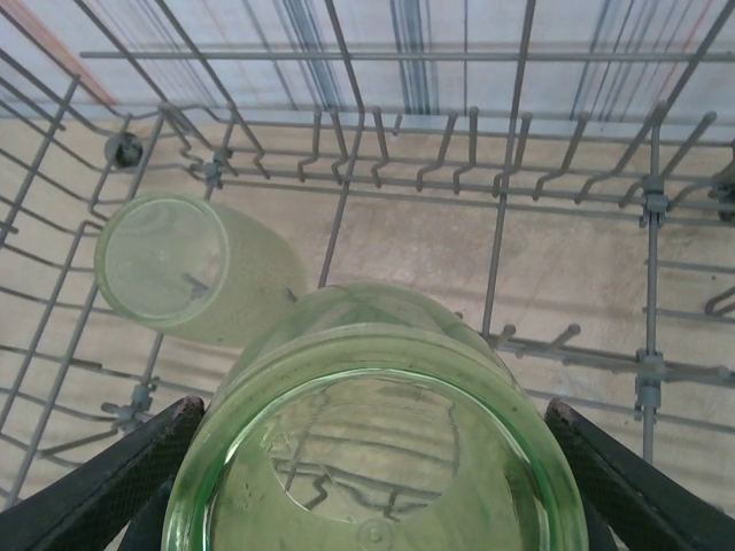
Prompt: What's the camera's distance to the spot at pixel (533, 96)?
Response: about 352 mm

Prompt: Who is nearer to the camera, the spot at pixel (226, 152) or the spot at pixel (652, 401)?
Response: the spot at pixel (652, 401)

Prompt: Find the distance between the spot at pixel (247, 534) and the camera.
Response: about 88 mm

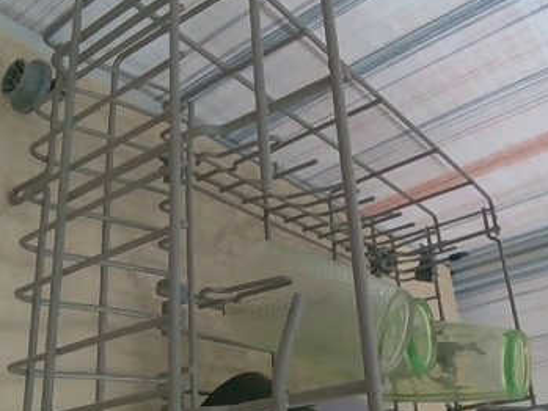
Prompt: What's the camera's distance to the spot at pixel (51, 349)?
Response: about 284 mm

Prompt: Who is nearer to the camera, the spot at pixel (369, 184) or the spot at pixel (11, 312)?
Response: the spot at pixel (11, 312)

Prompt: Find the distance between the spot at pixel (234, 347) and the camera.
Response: about 486 mm

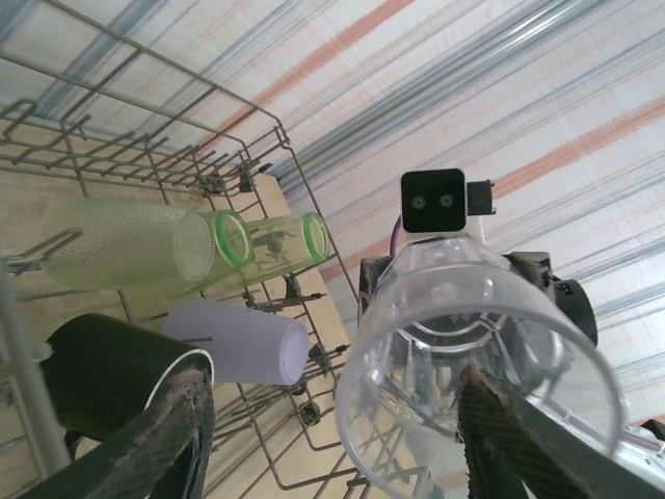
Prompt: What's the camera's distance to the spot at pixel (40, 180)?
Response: about 404 mm

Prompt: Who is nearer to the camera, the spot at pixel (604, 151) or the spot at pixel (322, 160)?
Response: the spot at pixel (604, 151)

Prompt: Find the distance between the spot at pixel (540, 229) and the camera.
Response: about 799 mm

